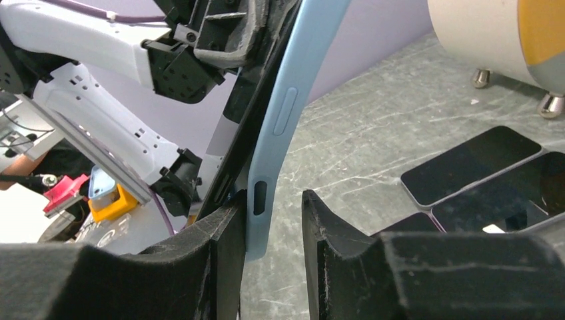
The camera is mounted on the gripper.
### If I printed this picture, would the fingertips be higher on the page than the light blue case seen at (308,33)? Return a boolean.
false

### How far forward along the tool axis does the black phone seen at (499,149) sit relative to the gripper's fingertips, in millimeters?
149mm

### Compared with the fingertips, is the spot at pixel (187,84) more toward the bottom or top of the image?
top

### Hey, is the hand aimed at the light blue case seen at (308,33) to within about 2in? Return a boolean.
false

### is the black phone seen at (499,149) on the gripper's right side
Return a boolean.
true

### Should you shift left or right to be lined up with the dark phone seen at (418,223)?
right

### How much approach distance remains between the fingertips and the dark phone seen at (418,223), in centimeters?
7.3cm

